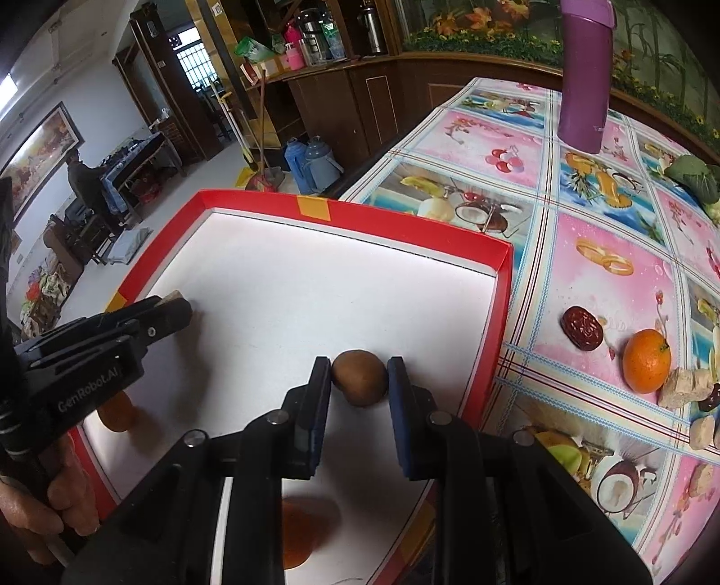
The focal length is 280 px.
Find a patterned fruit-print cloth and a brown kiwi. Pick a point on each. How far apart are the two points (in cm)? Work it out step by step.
Patterned fruit-print cloth: at (593, 279), depth ≈ 13.4 cm
Brown kiwi: at (360, 377), depth ≈ 11.2 cm
Gap in the image plane ≈ 16.3 cm
Depth gap = 13.4 − 11.2 = 2.2 cm
Straight-line distance = √(gap in the image plane² + depth gap²) = √(16.3² + 2.2²) = 16.4 cm
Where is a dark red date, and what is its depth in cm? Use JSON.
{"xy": [581, 327], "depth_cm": 11.0}
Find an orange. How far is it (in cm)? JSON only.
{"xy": [299, 530], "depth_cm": 9.2}
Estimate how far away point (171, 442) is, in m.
0.122
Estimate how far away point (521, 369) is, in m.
0.122
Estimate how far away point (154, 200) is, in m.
2.732
